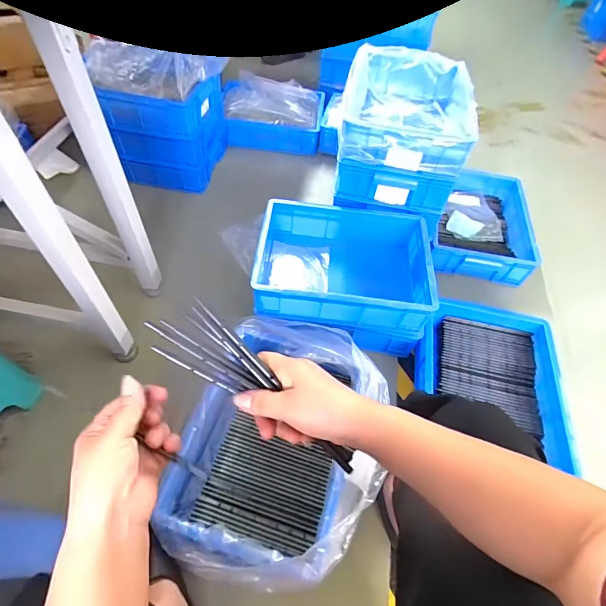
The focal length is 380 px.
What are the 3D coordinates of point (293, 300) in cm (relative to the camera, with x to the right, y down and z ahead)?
(-2.2, -0.5, 85.8)

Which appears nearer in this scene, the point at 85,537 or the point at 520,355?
the point at 85,537

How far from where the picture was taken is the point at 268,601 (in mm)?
669

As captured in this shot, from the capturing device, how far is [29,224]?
1.904ft

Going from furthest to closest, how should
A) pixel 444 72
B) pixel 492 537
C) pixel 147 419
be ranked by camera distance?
pixel 444 72
pixel 147 419
pixel 492 537

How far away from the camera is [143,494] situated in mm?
317

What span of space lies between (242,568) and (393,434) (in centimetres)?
44.1

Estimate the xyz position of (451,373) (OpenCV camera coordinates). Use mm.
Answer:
(367, 175, 952)

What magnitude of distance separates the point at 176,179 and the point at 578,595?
1260 millimetres

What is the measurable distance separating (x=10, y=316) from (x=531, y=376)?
4.280 ft

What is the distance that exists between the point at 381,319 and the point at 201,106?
34.10 inches

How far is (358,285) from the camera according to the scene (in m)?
1.008

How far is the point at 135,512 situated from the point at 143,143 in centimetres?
111.0

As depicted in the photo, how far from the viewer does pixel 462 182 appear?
155.6cm

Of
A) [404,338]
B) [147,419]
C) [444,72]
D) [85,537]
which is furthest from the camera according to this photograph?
[444,72]

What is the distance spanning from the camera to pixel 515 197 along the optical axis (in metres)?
1.382

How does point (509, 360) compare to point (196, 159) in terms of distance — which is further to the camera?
point (196, 159)

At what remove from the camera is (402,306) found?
2.725 ft

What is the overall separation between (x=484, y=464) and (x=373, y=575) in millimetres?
522

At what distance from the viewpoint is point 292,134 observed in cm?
150.1

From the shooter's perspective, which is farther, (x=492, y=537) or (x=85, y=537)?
(x=492, y=537)

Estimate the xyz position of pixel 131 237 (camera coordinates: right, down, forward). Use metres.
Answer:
(-0.392, -0.151, 0.881)

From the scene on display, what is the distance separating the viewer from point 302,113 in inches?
59.30
